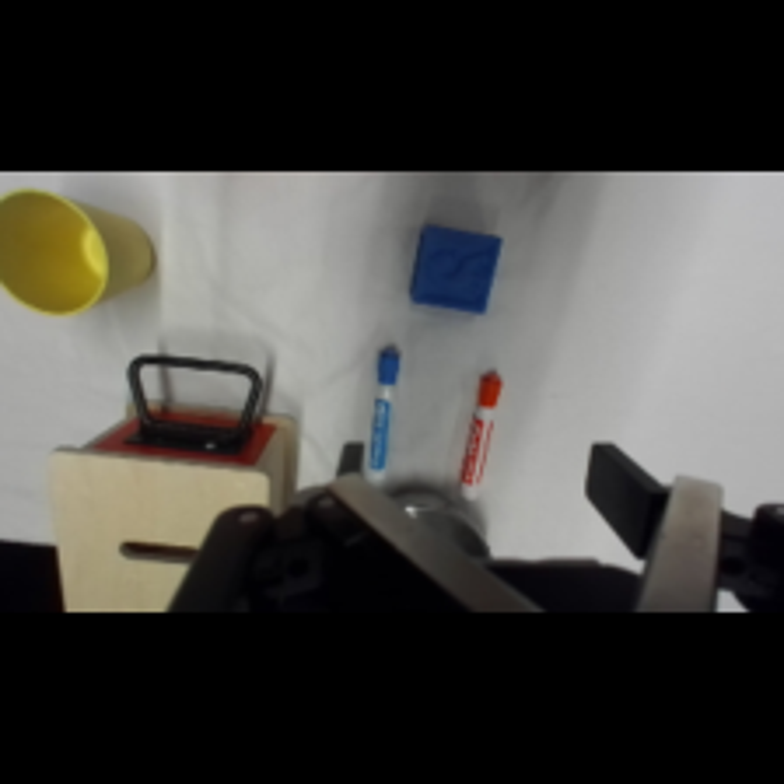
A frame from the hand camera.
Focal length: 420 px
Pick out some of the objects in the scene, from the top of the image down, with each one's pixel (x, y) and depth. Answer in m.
- yellow cup: [57, 257]; 0.318 m
- blue square block: [456, 267]; 0.301 m
- blue marker: [390, 358]; 0.356 m
- red marker: [491, 386]; 0.364 m
- round metal object: [428, 509]; 0.376 m

